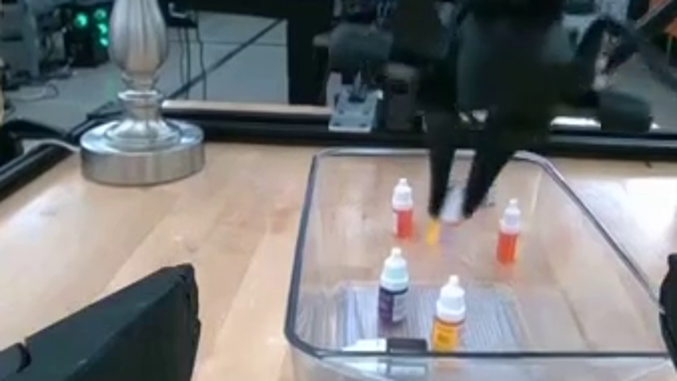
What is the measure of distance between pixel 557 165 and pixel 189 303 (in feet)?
2.19

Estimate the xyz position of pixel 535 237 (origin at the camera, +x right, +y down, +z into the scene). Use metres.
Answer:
(0.138, 0.033, 0.448)

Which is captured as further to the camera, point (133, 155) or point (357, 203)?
point (133, 155)

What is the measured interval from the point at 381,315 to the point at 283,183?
265 mm

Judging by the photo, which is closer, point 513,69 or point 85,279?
point 513,69

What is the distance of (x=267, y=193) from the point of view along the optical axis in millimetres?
632

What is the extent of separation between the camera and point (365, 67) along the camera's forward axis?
1.177 ft

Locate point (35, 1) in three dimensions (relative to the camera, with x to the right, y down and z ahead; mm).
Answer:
(-1863, -1166, 3999)

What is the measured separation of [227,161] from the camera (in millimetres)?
719

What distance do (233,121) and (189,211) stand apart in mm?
239

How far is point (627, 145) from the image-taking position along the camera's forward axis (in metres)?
0.73

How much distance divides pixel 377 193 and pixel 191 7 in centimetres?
94.2

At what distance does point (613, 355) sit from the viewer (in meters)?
0.24

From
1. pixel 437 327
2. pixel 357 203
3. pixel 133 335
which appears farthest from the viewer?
pixel 357 203

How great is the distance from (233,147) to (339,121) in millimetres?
131

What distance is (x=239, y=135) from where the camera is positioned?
78.4 cm

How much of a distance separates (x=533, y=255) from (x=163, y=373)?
1.277 feet

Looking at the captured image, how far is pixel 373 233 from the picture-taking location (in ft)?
1.51

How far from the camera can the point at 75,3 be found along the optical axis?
4.36 metres

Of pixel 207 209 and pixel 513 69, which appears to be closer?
pixel 513 69

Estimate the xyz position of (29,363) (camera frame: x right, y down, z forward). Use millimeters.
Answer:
(-33, 19, 72)

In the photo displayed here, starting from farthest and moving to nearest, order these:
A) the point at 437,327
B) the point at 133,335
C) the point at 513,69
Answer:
the point at 437,327, the point at 513,69, the point at 133,335

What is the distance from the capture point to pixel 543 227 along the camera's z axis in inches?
17.29
